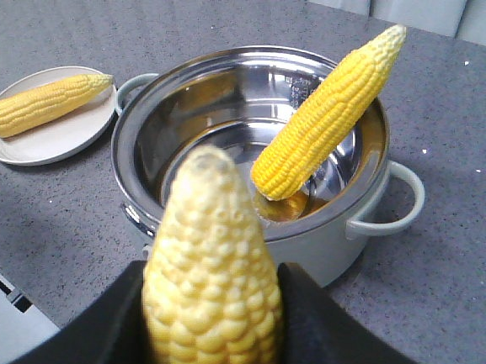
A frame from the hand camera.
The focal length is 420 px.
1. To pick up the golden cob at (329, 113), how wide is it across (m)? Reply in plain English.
I'd say 0.043 m.
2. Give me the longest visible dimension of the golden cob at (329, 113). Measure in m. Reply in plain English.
I'd say 0.179 m.
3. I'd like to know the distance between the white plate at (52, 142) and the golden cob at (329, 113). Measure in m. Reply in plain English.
It comes to 0.392 m.
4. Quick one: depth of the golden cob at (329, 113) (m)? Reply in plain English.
I'd estimate 0.342 m.
